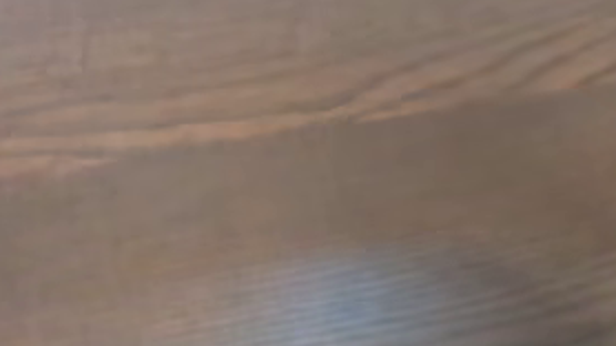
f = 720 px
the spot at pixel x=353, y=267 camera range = 38.5 centimeters
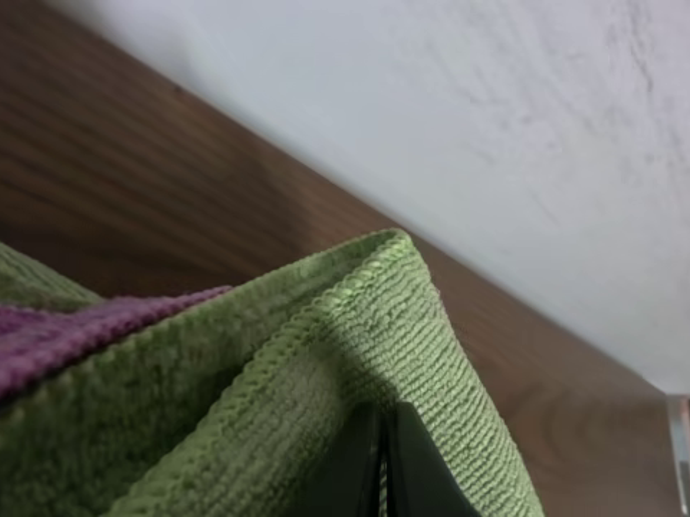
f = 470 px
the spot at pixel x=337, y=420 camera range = 9.0 centimeters
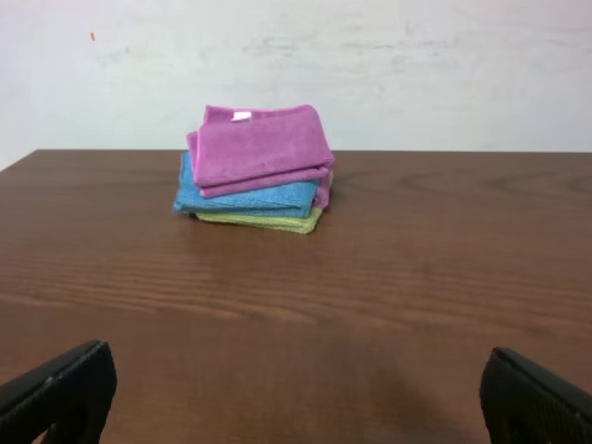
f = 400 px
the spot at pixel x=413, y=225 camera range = 43.6 centimeters
